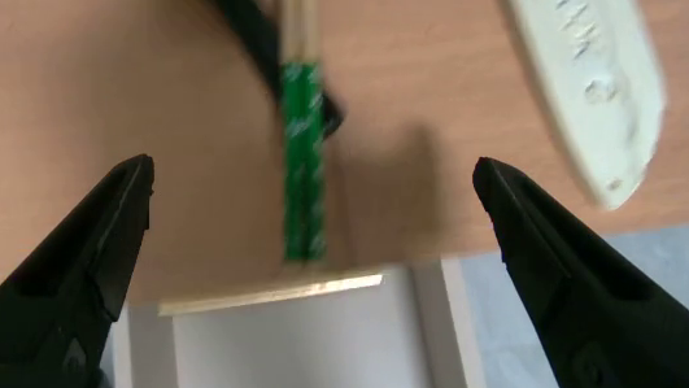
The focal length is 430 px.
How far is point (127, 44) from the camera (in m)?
0.207
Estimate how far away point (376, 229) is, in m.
0.178
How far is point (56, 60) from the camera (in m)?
0.208
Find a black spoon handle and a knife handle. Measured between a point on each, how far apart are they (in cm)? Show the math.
Black spoon handle: pixel (223, 9), depth ~ 19.6 cm
Knife handle: pixel (583, 64), depth ~ 18.2 cm
Difference in the image plane ~ 16.0 cm
Depth difference = 19.6 - 18.2 = 1.4 cm
Total distance = sqrt(difference in the image plane**2 + depth difference**2) = sqrt(16.0**2 + 1.4**2) = 16.1 cm
